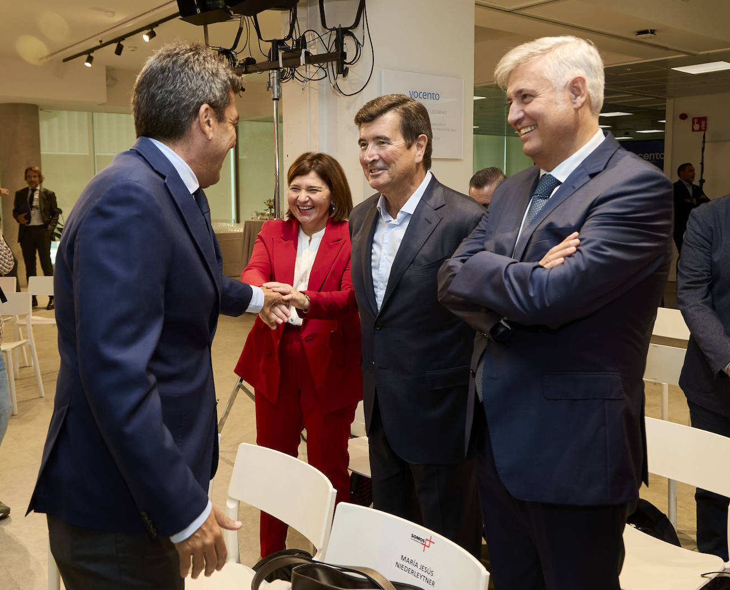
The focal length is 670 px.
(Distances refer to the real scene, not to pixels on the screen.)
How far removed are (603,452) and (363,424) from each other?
3.02 metres

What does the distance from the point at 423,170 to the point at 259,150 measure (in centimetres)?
1290

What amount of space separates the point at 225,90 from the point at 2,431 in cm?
285

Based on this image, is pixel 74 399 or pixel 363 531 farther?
pixel 363 531

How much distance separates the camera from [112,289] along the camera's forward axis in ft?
3.95

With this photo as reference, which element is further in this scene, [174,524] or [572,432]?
[572,432]

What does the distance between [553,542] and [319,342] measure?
135 centimetres

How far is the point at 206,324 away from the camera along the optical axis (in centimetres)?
142

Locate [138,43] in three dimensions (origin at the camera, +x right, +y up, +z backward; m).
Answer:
(-3.38, 3.77, -10.01)

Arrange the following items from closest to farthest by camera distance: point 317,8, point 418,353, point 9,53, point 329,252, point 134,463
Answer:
point 134,463 < point 418,353 < point 329,252 < point 317,8 < point 9,53

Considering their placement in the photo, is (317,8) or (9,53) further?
(9,53)

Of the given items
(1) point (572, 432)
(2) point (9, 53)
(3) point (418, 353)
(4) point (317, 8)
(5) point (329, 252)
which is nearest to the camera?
(1) point (572, 432)

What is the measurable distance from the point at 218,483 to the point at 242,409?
1.47 metres

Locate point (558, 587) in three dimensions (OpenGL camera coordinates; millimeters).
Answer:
(454, -684, -1558)

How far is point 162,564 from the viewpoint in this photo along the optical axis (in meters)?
1.38

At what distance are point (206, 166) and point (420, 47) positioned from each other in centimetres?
376

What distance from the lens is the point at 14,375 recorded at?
6186mm

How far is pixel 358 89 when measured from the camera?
463 centimetres

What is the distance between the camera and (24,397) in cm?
568

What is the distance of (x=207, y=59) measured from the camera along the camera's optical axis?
143 centimetres

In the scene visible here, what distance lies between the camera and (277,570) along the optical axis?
193 centimetres

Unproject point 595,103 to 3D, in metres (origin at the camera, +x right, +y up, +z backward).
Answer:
(0.57, 0.47, -1.64)

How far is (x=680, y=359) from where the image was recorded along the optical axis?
3441mm
